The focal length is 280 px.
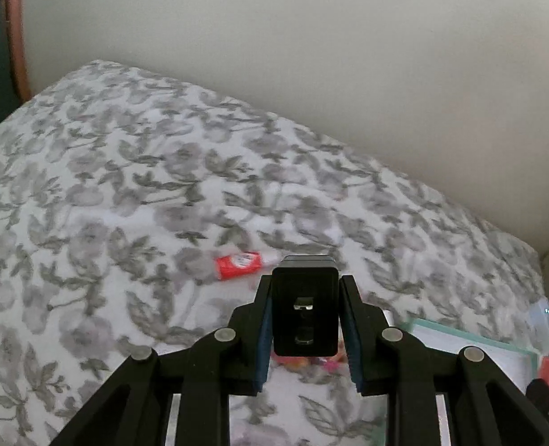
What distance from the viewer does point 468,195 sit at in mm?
484

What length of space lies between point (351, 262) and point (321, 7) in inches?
16.69

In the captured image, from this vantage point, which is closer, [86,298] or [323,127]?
[86,298]

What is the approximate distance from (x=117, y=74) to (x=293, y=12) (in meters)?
0.445

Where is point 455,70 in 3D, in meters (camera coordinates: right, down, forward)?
(0.301, -0.262, 0.340)

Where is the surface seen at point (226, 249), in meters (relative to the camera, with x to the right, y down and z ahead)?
(-0.059, 0.033, 0.331)

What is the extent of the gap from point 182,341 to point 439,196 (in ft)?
1.639

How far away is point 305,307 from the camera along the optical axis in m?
0.100

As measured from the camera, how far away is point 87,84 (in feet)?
1.606

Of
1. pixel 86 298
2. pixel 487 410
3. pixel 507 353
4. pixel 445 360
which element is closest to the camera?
pixel 487 410

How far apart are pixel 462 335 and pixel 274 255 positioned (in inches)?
10.82

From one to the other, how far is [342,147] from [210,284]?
0.341 m

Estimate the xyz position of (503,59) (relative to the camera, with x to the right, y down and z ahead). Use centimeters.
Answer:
(37.8, -27.9, 27.9)

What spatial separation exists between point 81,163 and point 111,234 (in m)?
0.164

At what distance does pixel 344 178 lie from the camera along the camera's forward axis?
440 millimetres

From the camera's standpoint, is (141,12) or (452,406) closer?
(452,406)

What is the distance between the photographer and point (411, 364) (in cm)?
5.8

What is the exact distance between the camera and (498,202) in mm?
459

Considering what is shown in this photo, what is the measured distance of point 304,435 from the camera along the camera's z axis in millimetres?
219

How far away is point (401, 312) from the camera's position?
317 mm

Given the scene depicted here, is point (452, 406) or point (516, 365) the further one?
point (516, 365)

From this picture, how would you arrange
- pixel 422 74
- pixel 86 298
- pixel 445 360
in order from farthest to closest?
pixel 422 74, pixel 86 298, pixel 445 360

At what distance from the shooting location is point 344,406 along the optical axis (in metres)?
0.242
